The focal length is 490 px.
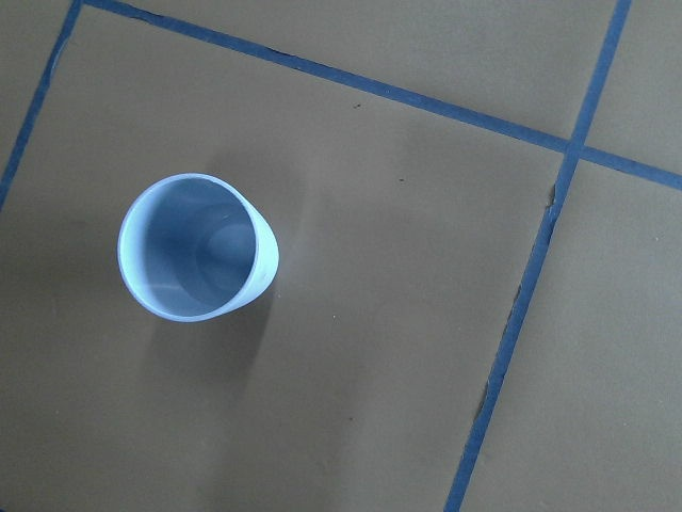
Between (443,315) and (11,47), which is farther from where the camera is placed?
(11,47)

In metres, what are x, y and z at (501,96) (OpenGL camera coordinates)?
(0.116, 0.115, -0.358)

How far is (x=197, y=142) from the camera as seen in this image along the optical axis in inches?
14.72

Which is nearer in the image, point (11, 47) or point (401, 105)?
point (401, 105)

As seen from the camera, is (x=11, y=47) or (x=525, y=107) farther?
(x=11, y=47)

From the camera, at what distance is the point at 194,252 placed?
0.349 meters

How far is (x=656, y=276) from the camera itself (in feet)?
1.120

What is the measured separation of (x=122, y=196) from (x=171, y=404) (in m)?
0.161

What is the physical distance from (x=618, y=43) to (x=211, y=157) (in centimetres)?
30.9

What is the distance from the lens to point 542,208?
1.151ft

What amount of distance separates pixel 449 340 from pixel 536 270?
0.079 metres

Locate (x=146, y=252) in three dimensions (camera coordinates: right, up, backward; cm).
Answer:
(-11.5, 0.1, -29.0)

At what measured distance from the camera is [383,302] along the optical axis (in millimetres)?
355

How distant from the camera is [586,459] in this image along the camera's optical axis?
0.337 m

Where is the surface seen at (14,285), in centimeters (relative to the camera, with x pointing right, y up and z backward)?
(-25.2, -2.4, -37.8)

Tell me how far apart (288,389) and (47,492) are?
0.197m

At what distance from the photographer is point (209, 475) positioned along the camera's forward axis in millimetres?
356

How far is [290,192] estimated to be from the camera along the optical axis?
36.6 cm

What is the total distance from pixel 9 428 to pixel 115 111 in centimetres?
25.4

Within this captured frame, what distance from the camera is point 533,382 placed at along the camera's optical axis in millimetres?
343

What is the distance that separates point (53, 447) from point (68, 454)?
1.3cm
